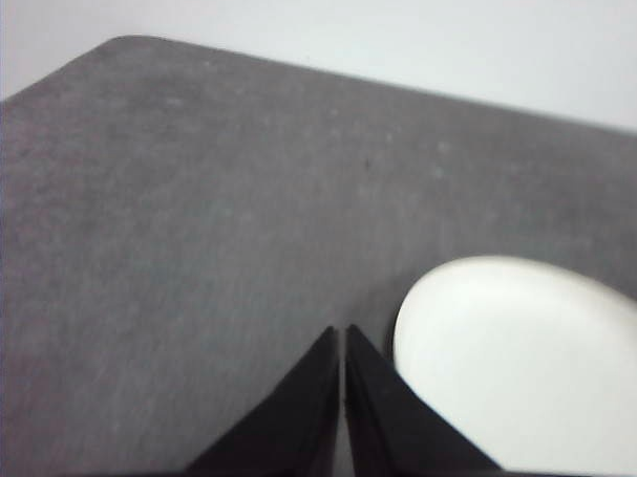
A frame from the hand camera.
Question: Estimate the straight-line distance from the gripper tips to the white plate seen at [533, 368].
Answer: 22.1cm

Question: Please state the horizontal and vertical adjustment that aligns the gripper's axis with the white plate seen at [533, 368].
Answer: right 11.8cm, down 11.8cm

